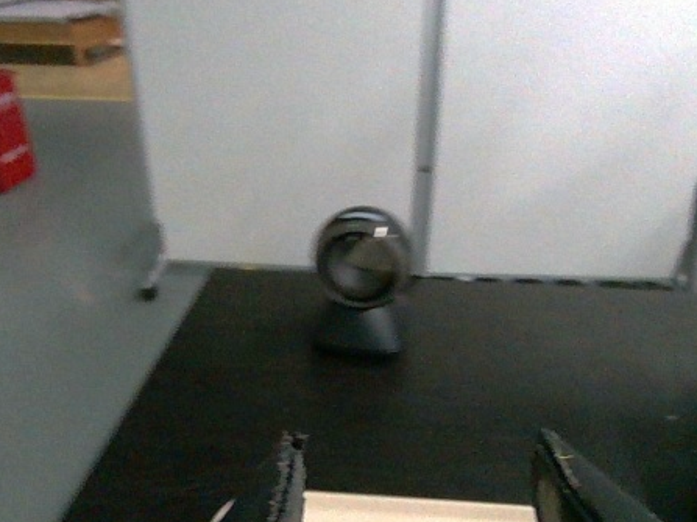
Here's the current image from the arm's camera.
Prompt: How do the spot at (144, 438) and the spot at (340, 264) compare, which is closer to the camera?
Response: the spot at (144, 438)

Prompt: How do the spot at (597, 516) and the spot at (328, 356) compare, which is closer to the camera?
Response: the spot at (597, 516)

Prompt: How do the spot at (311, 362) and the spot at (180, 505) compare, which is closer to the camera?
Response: the spot at (180, 505)

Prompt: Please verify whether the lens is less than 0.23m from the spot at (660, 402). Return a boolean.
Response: false

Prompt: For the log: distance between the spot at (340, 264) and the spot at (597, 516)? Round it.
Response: 0.50m

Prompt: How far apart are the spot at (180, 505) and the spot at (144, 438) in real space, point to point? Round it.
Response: 0.08m

